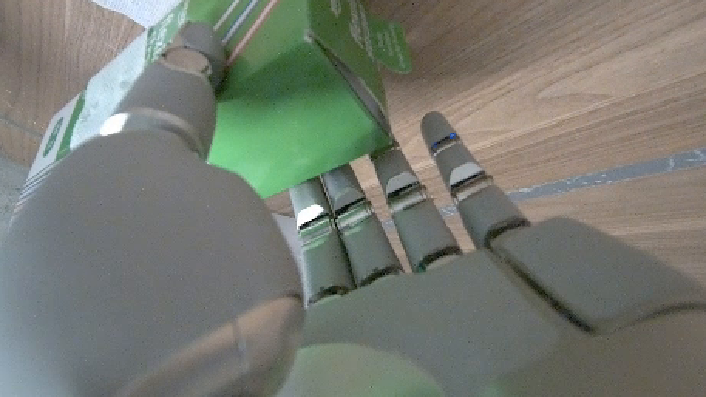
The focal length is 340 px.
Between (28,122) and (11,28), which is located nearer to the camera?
(11,28)

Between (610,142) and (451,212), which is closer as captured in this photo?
(610,142)

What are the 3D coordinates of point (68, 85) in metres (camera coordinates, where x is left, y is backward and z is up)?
(0.295, -0.341, 0.108)

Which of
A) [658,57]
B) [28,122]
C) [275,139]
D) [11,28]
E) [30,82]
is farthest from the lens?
[28,122]

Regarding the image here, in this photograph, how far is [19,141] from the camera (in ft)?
1.687

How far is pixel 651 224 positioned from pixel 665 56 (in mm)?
182

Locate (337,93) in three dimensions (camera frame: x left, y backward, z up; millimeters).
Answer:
(5, -108, 31)

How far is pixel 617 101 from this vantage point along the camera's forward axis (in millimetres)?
212

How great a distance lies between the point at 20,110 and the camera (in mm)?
420

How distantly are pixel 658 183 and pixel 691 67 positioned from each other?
107 mm

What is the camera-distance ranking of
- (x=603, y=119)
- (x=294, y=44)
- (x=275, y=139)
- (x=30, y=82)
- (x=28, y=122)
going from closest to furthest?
1. (x=294, y=44)
2. (x=275, y=139)
3. (x=603, y=119)
4. (x=30, y=82)
5. (x=28, y=122)

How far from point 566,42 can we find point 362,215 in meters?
0.147

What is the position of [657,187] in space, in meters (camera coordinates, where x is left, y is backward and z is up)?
(-0.227, -0.268, 0.008)

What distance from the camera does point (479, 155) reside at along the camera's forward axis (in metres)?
0.284

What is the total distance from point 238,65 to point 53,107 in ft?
1.425

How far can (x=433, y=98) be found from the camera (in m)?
0.243

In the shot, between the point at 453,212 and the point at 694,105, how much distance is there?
19.2cm

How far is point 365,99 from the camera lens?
11.4 cm

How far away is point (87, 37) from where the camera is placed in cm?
27.1

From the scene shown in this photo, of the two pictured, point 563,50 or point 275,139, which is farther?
point 563,50

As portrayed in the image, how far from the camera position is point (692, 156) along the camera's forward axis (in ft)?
0.772

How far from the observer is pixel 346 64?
10.4 cm

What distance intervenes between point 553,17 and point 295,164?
0.149m
